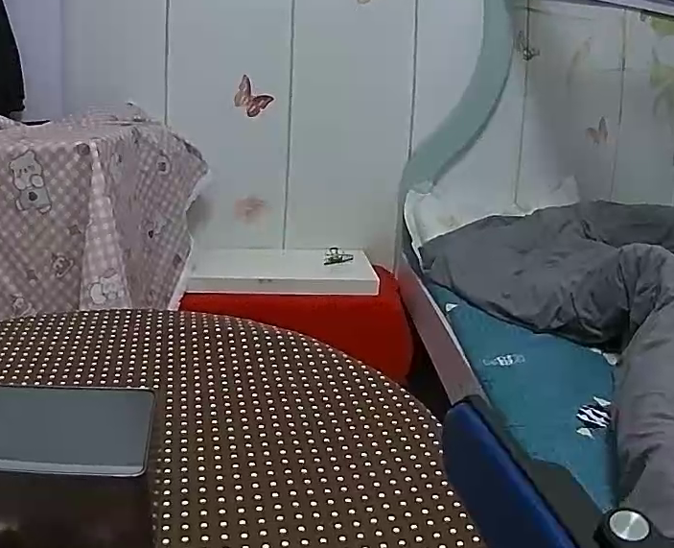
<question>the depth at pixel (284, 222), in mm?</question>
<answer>1888 millimeters</answer>
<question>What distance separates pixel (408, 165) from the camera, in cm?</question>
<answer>185.8 centimeters</answer>
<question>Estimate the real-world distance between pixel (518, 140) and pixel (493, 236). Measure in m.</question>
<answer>0.463 meters</answer>
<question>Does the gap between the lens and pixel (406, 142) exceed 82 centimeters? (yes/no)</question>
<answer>yes</answer>
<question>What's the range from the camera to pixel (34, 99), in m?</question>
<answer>1.576 meters</answer>
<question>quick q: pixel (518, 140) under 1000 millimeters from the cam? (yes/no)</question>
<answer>no</answer>
